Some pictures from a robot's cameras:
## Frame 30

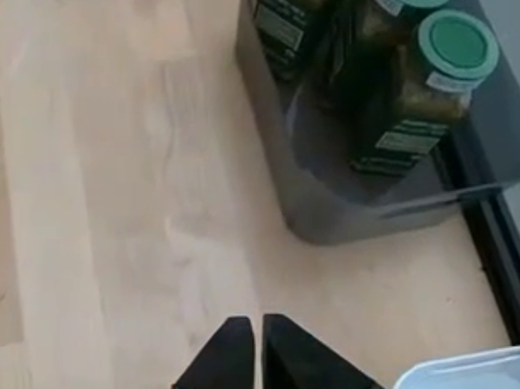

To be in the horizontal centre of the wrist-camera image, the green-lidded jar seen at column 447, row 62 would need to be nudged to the left.
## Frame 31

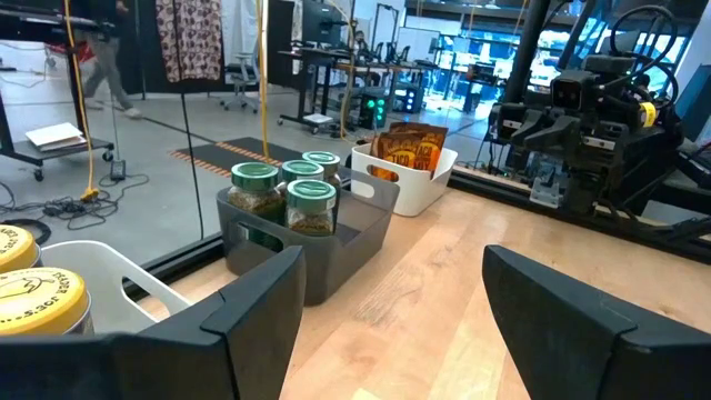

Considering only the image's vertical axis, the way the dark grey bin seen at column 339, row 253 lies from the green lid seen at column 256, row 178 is down.
